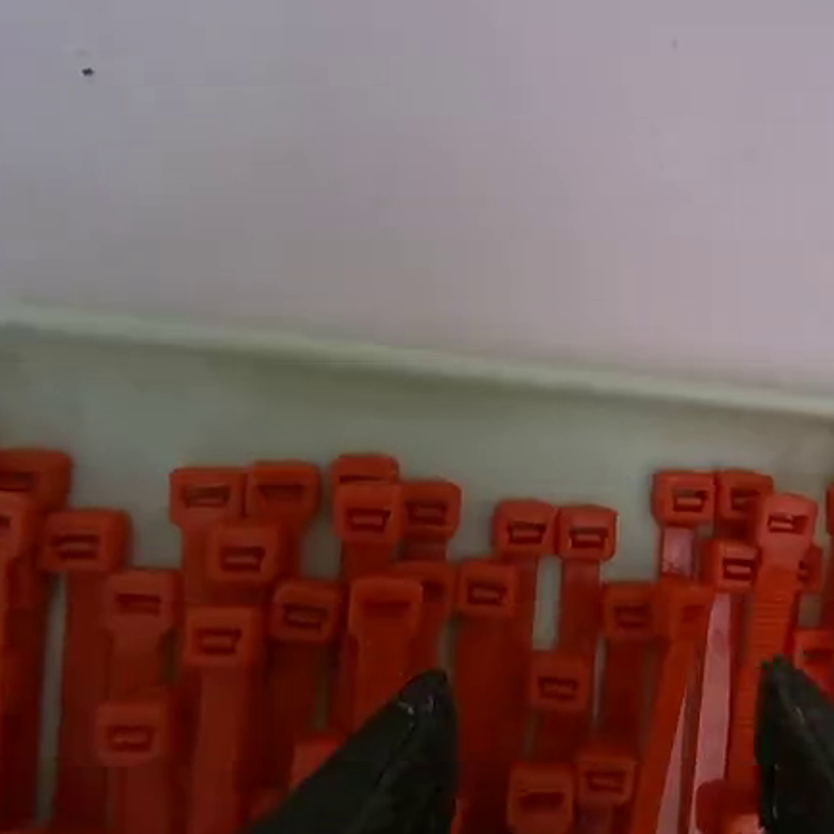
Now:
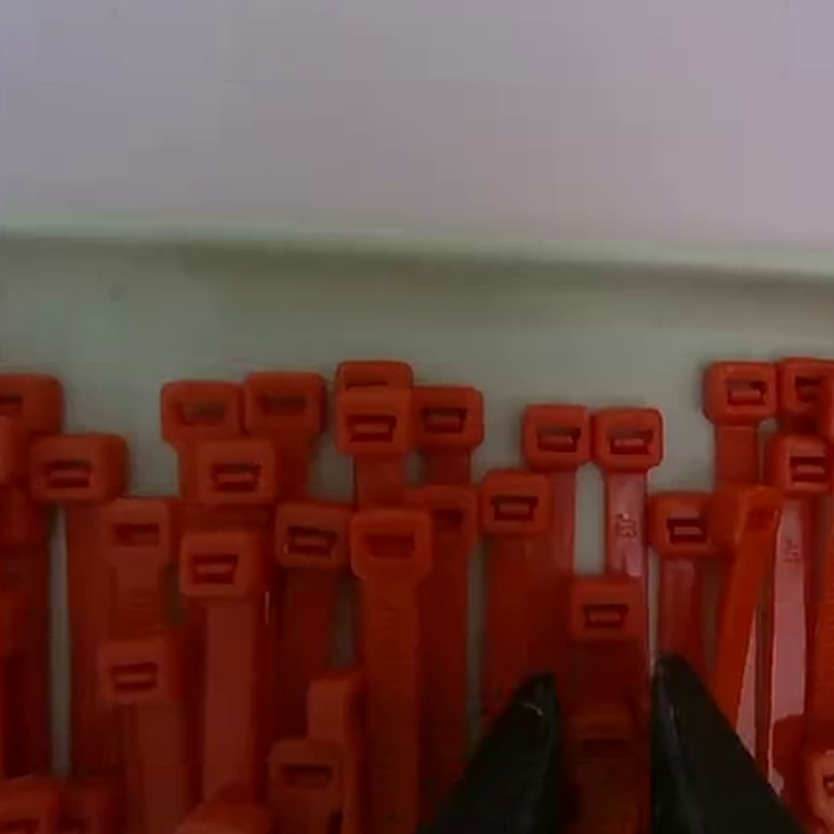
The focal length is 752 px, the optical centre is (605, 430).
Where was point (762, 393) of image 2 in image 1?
[702, 502]
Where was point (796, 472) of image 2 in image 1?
[727, 571]
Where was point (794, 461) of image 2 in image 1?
[726, 561]
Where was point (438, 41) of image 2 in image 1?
[440, 172]
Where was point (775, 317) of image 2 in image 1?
[718, 435]
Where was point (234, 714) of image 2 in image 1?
[220, 774]
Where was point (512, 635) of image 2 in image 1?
[475, 706]
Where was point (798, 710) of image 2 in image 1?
[719, 777]
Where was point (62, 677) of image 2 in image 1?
[51, 735]
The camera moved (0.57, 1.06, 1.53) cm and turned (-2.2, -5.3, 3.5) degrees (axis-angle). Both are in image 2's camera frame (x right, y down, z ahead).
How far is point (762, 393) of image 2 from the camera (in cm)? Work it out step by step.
In image 1: (702, 502)
Lens distortion: small
Without the rotation = (702, 502) rotated by (2.2, 5.3, -3.5) degrees = (777, 466)
Parallax in y = 466 - 393 = 73 px
Pixels from centre = 466 - 430 = 36 px
Depth = (focal length · move down - pixels from centre · move ahead) / parallax = (752 · 1.06 - 36 · 1.53) / 73 = (797.12 - 55.08) / 73 = 742.04 / 73 = 10.2 cm
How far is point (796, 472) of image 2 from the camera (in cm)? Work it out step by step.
In image 1: (727, 571)
Lens distortion: small
Without the rotation = (727, 571) rotated by (2.2, 5.3, -3.5) degrees = (806, 534)
Parallax in y = 534 - 472 = 62 px
Pixels from centre = 534 - 430 = 104 px
Depth = (focal length · move down - pixels from centre · move ahead) / parallax = (752 · 1.06 - 104 · 1.53) / 62 = (797.12 - 159.12) / 62 = 638 / 62 = 10.3 cm
